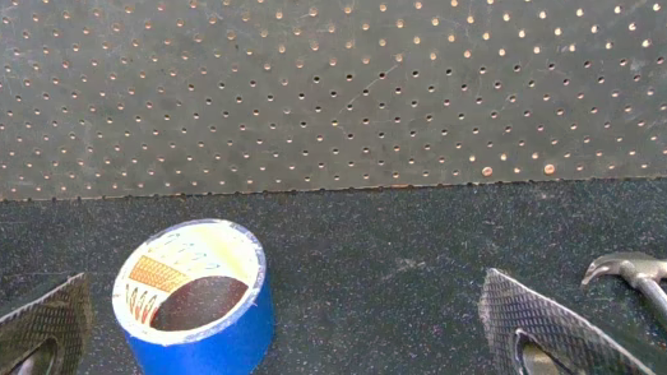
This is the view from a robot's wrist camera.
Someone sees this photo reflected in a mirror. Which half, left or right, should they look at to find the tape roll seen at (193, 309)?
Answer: Right
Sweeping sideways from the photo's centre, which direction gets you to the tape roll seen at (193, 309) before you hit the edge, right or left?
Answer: Left
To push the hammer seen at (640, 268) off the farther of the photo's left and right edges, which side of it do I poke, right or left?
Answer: Right
